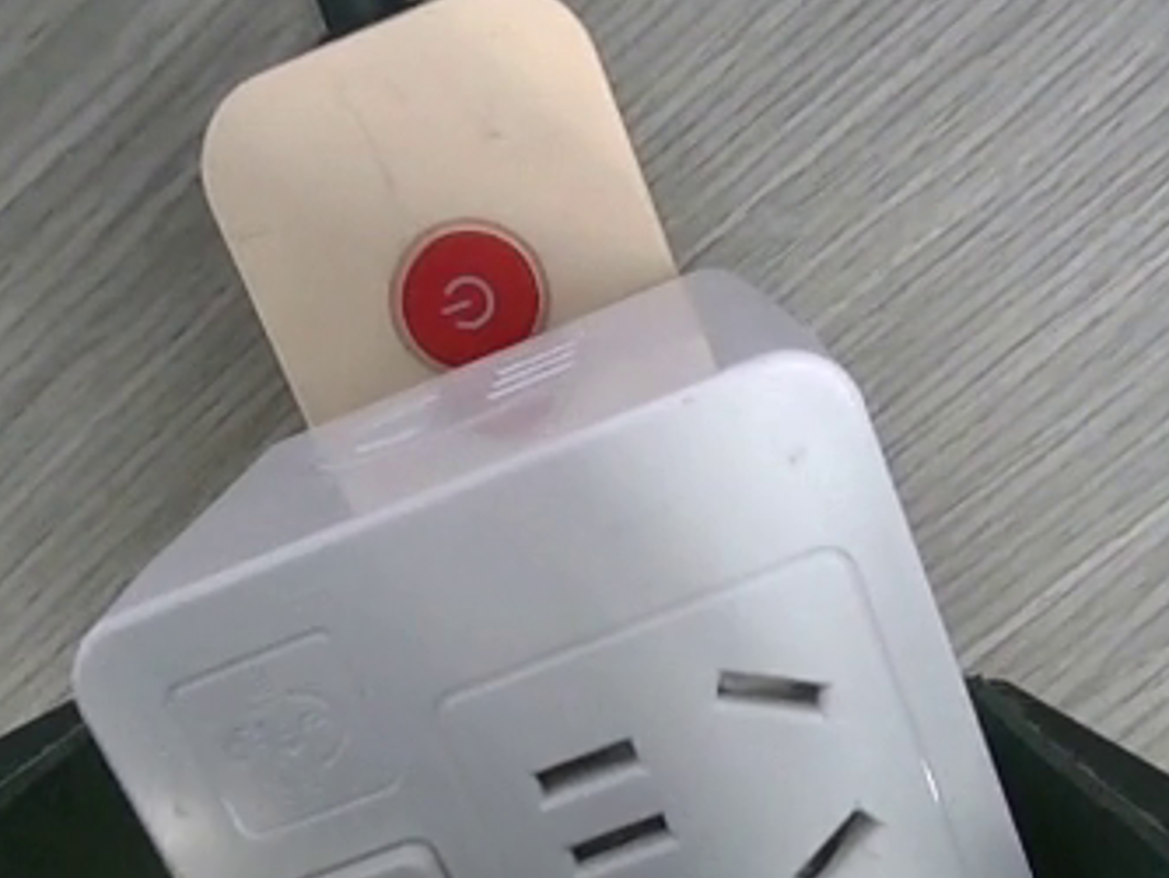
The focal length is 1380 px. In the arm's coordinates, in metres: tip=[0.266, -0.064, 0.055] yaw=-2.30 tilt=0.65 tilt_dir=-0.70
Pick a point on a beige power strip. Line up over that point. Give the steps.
Beige power strip: pixel (383, 145)
Going straight down, the gripper lands at: (564, 709)
Gap right in the picture ≈ -0.020 m
Gap up in the picture ≈ 0.060 m
Picture right, in the arm's axes = (cos(yaw), sin(yaw)) = (cos(-2.30), sin(-2.30)) = (-0.666, -0.746)
Picture up, in the arm's axes = (-sin(yaw), cos(yaw)) = (0.746, -0.666)
Move = gap right × picture right + gap up × picture up = -0.020 × (-0.666, -0.746) + 0.060 × (0.746, -0.666) = (0.058, -0.025) m
New position = tip + move = (0.266, -0.064) + (0.058, -0.025) = (0.324, -0.089) m
Length of the move = √(0.058² + (-0.025)²) = 0.063 m
Lined up before the move (within 0.02 m)? 0.063 ≥ 0.02, so no
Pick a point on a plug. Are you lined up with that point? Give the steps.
Plug: pixel (572, 830)
Going straight down, the gripper lands at: (564, 709)
Gap right in the picture ≈ 0.003 m
Gap up in the picture ≈ 0.009 m, ignoring height (the point only appears below the landing spot because of the viewpoint)
Picture right, in the arm's axes = (cos(yaw), sin(yaw)) = (cos(-2.30), sin(-2.30)) = (-0.666, -0.746)
Picture up, in the arm's axes = (-sin(yaw), cos(yaw)) = (0.746, -0.666)
Move = gap right × picture right + gap up × picture up = 0.003 × (-0.666, -0.746) + 0.009 × (0.746, -0.666) = (0.005, -0.008) m
New position = tip + move = (0.266, -0.064) + (0.005, -0.008) = (0.271, -0.072) m
Length of the move = √(0.005² + (-0.008)²) = 0.009 m
Lined up (within 0.02 m)? 0.009 < 0.02, so yes
